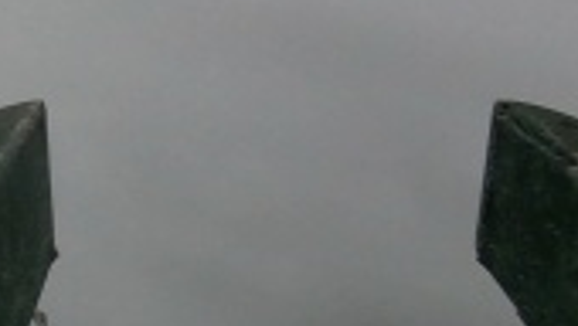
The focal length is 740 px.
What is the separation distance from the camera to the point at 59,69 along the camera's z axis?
0.153m

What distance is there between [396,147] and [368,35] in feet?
0.094

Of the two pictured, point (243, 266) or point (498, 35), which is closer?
point (243, 266)

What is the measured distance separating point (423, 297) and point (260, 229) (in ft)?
0.099

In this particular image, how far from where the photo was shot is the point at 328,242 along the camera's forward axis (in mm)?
134

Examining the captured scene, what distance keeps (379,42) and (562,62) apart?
3.7 cm

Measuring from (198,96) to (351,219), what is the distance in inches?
1.59

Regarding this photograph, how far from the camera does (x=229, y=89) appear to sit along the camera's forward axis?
0.497 ft

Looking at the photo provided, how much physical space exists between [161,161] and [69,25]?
43 millimetres

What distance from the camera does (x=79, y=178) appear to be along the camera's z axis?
140mm

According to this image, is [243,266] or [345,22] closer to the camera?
[243,266]

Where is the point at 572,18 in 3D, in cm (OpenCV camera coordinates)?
(6.0, -3.1, 16.3)

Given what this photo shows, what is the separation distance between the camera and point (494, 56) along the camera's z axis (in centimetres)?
15.8

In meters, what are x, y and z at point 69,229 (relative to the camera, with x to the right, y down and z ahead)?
(-0.041, 0.012, 0.134)

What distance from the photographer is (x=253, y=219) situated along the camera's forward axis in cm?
13.6

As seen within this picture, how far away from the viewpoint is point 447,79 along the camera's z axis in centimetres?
15.4

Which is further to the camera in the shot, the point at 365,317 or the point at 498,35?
the point at 498,35

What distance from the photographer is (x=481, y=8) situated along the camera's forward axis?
0.165 metres

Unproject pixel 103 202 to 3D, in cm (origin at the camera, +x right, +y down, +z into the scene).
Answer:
(-3.5, 0.7, 13.7)

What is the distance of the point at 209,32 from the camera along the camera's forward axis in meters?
0.159

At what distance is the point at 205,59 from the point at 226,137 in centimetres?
2.1
